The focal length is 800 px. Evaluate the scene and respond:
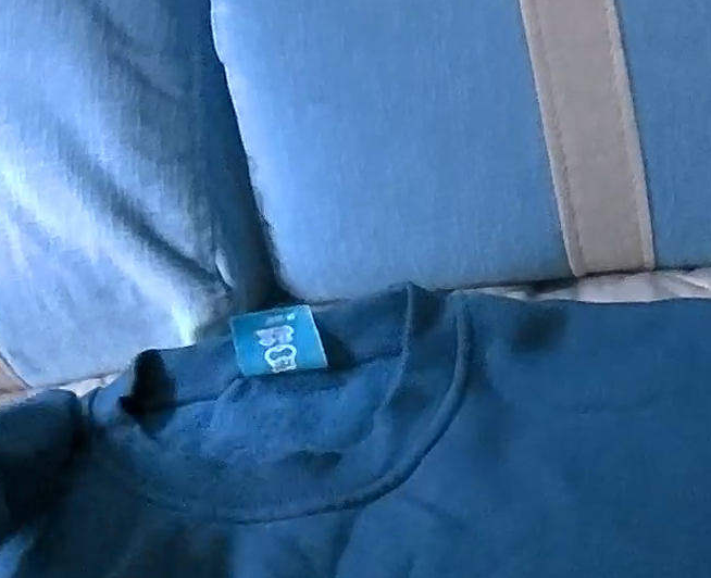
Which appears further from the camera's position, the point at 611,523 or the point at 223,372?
the point at 223,372

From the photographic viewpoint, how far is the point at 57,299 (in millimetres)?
441

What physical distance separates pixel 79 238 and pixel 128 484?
0.530ft

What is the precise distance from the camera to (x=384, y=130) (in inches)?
15.26

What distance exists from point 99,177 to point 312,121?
4.68 inches

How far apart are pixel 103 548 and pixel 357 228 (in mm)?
202

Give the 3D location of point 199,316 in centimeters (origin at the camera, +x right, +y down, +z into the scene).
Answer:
(-8.4, 1.3, 42.9)

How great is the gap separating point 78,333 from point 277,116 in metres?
0.169

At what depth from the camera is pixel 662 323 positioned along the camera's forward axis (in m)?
0.310

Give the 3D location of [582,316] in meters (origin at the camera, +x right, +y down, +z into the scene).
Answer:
(0.096, 0.010, 0.334)

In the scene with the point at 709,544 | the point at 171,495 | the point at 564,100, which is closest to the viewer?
the point at 709,544

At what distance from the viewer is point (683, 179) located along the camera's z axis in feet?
1.157

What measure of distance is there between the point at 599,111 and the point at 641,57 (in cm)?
3.3

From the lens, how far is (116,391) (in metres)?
0.383

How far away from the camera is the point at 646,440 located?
0.899ft

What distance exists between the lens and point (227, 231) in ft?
1.409

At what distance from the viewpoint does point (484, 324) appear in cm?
33.6

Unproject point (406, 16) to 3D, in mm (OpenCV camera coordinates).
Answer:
(22, -131, 370)

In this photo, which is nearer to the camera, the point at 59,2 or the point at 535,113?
the point at 535,113

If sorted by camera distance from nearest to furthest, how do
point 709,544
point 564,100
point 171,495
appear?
point 709,544 < point 171,495 < point 564,100

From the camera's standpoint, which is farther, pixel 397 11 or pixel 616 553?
pixel 397 11

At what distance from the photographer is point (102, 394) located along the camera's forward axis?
1.267ft

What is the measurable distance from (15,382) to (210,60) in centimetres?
23.7
